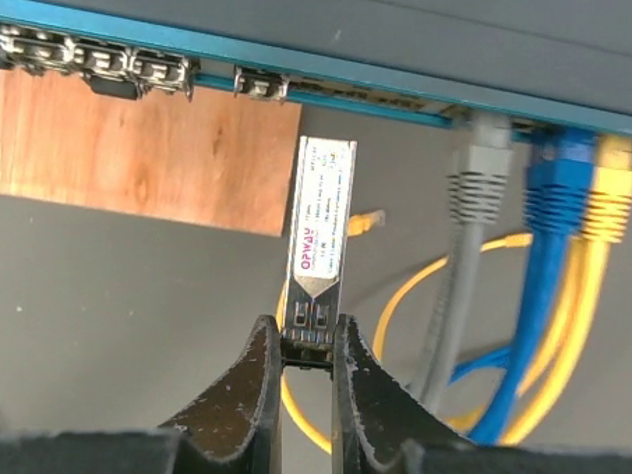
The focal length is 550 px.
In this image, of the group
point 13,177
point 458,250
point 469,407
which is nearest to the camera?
point 458,250

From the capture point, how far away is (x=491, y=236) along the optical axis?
450 mm

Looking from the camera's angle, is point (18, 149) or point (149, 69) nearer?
point (149, 69)

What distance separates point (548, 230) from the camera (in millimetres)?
164

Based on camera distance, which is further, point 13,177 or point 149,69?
point 13,177

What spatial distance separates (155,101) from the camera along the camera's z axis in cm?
41.3

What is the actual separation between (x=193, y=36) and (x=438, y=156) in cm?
34.2

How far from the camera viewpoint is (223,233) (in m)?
0.424

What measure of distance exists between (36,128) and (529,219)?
36.2 cm

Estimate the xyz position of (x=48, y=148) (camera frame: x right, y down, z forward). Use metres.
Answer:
(-0.195, -0.064, 0.402)

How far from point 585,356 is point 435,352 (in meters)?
0.347

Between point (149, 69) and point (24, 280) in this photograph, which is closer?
point (149, 69)

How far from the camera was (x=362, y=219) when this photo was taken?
42.9cm

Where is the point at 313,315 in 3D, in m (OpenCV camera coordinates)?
(-0.001, 0.019, 0.131)

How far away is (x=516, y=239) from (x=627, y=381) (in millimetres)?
161

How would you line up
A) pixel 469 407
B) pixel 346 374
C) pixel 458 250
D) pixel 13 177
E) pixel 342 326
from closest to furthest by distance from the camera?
pixel 346 374, pixel 342 326, pixel 458 250, pixel 13 177, pixel 469 407

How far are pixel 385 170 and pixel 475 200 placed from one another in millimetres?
287

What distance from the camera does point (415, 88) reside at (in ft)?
0.464

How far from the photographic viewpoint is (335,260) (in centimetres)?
12.9

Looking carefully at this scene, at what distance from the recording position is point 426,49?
141 millimetres

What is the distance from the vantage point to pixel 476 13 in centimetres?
14.3

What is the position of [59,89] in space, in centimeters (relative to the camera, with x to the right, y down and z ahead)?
(-18.8, -10.8, 40.5)

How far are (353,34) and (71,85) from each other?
0.333 m
